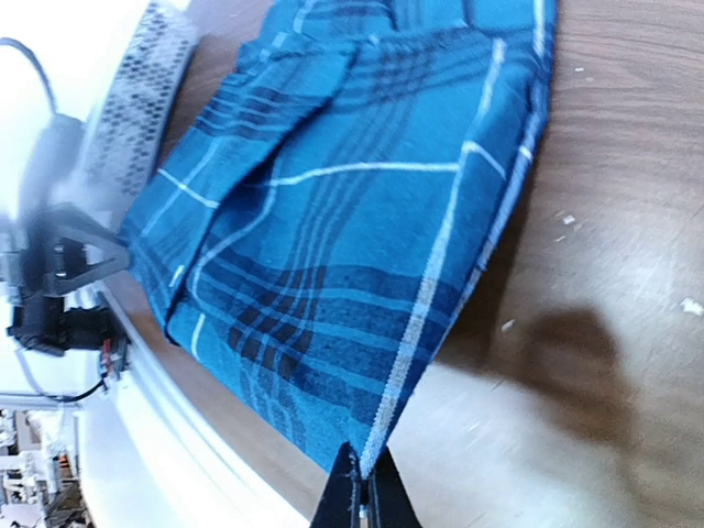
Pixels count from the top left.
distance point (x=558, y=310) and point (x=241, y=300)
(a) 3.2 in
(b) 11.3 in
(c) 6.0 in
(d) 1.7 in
c
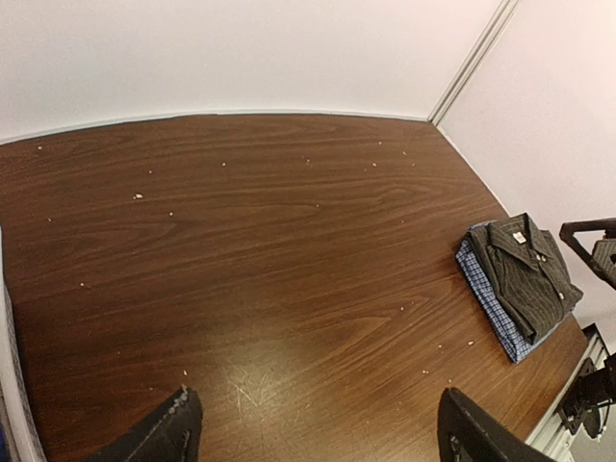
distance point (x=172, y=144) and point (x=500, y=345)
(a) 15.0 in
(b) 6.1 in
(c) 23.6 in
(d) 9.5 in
c
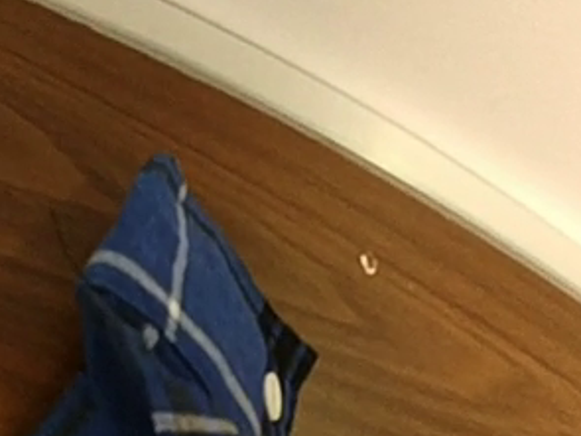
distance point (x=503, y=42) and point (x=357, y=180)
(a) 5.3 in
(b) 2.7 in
b
